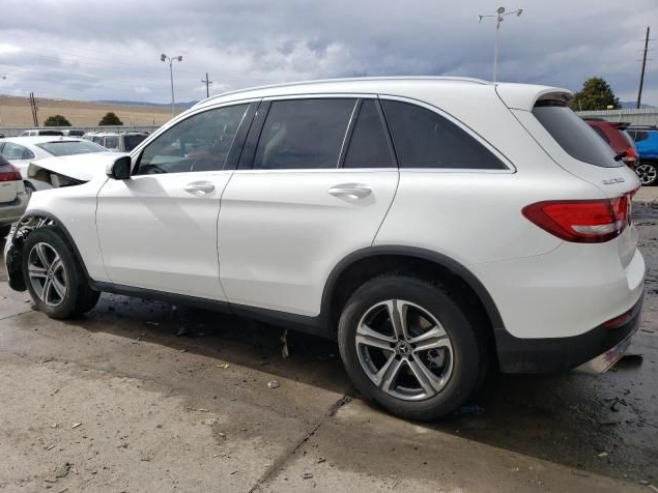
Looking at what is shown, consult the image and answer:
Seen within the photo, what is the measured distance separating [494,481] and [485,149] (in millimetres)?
1615

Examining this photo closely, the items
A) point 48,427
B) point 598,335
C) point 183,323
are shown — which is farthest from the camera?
point 183,323

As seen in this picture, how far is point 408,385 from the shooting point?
3.23 m

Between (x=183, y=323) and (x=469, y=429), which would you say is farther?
(x=183, y=323)

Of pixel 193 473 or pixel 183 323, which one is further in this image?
pixel 183 323

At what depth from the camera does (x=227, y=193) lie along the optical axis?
3.56 m

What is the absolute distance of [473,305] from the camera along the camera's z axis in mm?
2901

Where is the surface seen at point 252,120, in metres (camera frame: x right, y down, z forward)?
(-0.51, -0.84, 3.67)

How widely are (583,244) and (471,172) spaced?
63cm

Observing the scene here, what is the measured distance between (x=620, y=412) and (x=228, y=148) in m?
2.92

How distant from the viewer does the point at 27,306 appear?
5333 millimetres

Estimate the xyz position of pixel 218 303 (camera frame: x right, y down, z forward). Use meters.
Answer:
(-0.76, 0.40, 3.81)

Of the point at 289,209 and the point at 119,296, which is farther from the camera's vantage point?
the point at 119,296

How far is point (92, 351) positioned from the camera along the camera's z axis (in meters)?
4.18

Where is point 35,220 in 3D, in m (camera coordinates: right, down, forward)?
(-2.55, -0.23, 4.82)

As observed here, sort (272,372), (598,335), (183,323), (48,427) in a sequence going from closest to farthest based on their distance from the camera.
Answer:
(598,335)
(48,427)
(272,372)
(183,323)

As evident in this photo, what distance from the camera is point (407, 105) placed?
3084 mm

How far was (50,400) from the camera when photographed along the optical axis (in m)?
3.43

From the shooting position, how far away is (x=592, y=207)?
2.56 meters

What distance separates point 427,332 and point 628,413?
4.43 ft

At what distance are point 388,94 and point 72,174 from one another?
3004 mm

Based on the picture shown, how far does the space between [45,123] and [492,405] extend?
7771cm

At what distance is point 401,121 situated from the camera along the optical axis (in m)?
3.09
